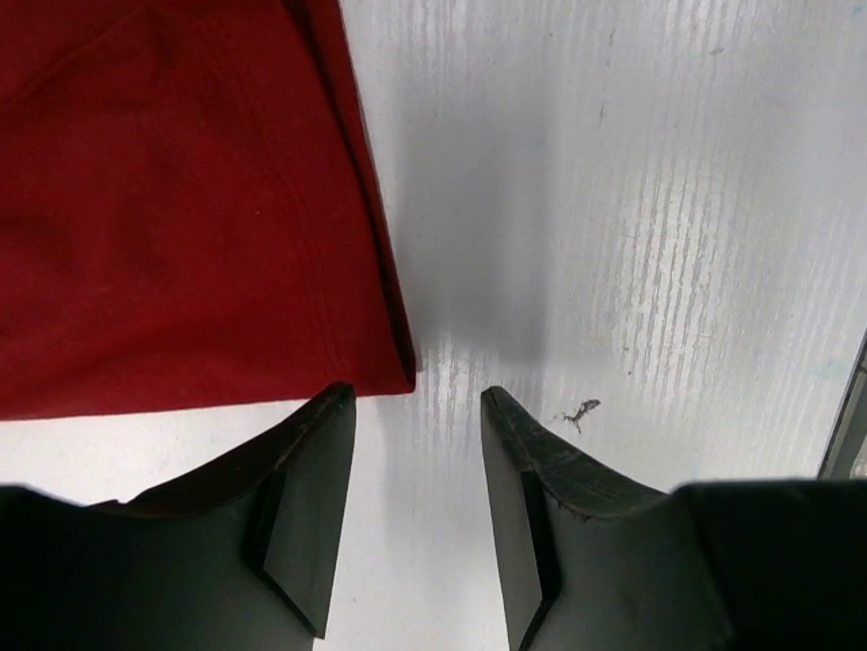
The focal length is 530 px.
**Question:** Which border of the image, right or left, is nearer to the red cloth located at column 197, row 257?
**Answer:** Left.

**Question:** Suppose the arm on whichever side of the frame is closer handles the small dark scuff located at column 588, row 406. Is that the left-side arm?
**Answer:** No.

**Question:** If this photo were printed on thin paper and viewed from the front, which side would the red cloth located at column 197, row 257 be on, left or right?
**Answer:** Left.

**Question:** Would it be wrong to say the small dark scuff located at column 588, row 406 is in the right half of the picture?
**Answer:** No.

